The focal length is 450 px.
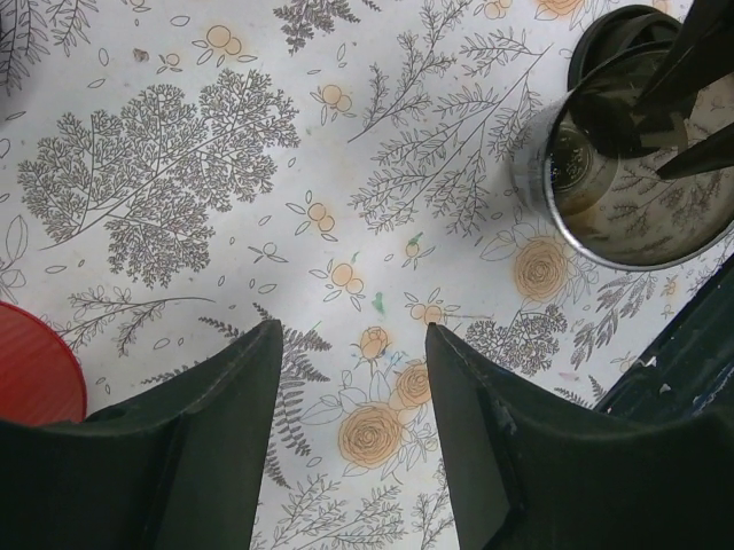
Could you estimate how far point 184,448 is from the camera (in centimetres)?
6.9

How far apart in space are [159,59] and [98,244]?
3.64 inches

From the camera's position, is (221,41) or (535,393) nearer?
(535,393)

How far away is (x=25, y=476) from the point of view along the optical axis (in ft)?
0.13

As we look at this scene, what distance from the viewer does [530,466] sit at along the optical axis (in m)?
0.06

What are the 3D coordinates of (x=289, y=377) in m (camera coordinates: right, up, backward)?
(-0.038, -0.054, -0.249)

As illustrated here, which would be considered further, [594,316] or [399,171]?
[594,316]

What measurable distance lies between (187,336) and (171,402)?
0.16 meters

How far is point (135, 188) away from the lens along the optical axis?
0.703 feet

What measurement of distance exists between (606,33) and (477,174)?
113 millimetres

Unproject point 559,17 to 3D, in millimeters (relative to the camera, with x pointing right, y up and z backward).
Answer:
(118, 154, -262)

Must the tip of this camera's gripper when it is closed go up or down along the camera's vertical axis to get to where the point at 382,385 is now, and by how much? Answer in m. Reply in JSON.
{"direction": "down", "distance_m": 0.045}

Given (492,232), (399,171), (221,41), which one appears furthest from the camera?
(492,232)

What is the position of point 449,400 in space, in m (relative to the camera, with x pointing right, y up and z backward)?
(0.023, -0.031, -0.114)

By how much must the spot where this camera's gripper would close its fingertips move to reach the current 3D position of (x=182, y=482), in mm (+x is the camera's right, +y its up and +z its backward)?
(-25, -13, 81)

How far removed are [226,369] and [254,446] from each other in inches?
1.02

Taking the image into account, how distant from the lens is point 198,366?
4.06 inches

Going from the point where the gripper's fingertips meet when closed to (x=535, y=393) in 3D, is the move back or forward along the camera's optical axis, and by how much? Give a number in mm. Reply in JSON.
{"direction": "back", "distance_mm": 61}

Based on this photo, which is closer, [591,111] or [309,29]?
[309,29]

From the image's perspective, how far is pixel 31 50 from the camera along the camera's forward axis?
195 mm

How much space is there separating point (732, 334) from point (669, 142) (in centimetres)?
20.6

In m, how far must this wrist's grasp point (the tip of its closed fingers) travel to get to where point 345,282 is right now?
0.10

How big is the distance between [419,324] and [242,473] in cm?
17.5

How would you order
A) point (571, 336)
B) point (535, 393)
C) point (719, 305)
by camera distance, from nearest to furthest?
point (535, 393) → point (571, 336) → point (719, 305)

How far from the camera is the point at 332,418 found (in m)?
0.26

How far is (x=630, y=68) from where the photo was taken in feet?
0.65

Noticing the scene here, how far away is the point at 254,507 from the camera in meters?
0.11
